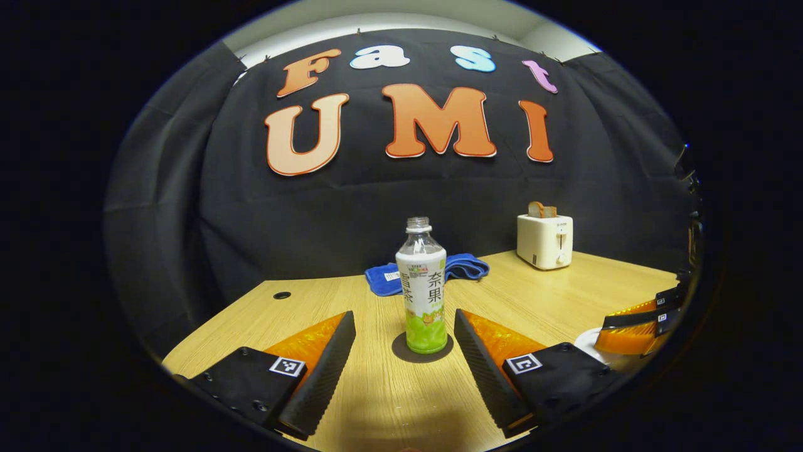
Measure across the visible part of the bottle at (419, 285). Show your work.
True size ≈ 4.6 cm
Opposite edges: (402, 285), (444, 285)
Size in pixels = 444 − 402 = 42 px
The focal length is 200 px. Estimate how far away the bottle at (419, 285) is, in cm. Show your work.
Distance = focal length × true size / size in pixels = 200 × 4.6 / 42 = 21.9 cm
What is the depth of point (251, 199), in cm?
50.1
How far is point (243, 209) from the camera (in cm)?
50.2
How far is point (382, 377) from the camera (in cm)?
18.3
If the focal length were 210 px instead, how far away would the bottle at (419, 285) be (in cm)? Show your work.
Distance = focal length × true size / size in pixels = 210 × 4.6 / 42 = 23.0 cm
